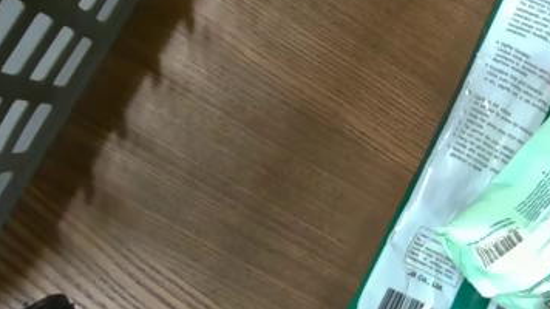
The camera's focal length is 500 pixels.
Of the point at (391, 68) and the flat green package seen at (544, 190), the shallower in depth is the flat green package seen at (544, 190).
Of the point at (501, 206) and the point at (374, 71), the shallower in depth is the point at (501, 206).
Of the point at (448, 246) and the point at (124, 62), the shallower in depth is the point at (448, 246).
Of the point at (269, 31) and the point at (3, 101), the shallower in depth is the point at (3, 101).
